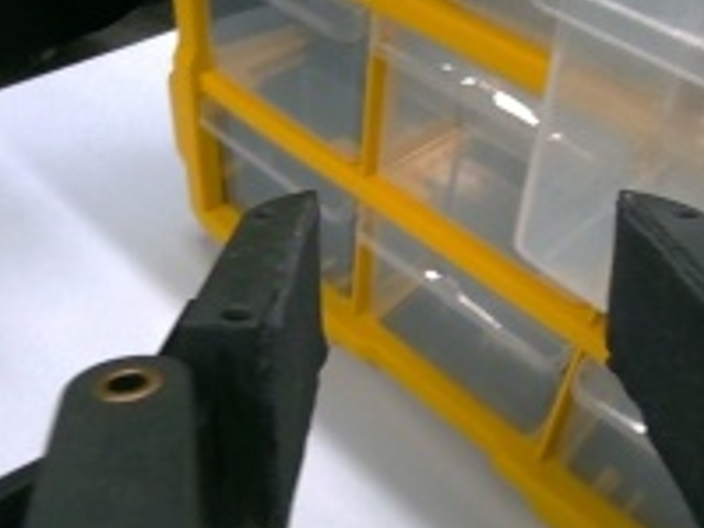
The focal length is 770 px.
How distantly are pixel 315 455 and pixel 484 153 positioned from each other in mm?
177

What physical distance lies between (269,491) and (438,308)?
29.1 cm

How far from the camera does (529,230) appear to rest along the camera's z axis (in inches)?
6.68

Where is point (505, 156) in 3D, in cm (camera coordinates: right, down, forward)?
(5.8, -4.1, 28.4)

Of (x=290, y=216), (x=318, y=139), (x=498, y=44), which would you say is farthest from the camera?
(x=318, y=139)

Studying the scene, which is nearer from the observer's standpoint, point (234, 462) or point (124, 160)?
point (234, 462)

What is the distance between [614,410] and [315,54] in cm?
19.3

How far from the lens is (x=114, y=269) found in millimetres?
468

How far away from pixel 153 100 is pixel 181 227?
5.99 inches

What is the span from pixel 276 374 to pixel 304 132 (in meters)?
0.301

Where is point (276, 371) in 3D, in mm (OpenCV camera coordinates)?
(-7, 11, 78)

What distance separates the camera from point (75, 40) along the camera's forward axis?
5.291 feet

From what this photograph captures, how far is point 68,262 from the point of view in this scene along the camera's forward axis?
0.471m

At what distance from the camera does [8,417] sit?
39.3cm

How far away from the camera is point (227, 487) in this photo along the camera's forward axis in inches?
3.14

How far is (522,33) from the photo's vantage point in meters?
0.250

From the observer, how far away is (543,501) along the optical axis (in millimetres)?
349

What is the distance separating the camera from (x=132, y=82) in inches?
24.24

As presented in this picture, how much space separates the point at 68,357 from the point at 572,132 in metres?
0.340

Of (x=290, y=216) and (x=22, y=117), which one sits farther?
(x=22, y=117)

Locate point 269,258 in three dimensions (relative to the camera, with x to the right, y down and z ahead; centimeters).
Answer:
(-0.9, -0.1, 8.9)

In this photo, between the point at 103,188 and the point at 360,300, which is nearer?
the point at 360,300

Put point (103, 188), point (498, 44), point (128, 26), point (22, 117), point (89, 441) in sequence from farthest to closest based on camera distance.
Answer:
point (128, 26)
point (22, 117)
point (103, 188)
point (498, 44)
point (89, 441)
